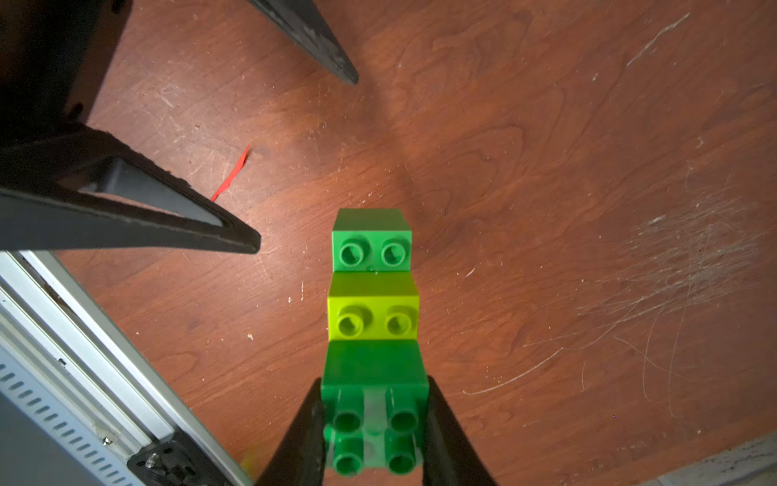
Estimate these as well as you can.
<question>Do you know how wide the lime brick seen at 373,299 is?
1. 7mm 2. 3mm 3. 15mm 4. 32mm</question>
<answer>4</answer>
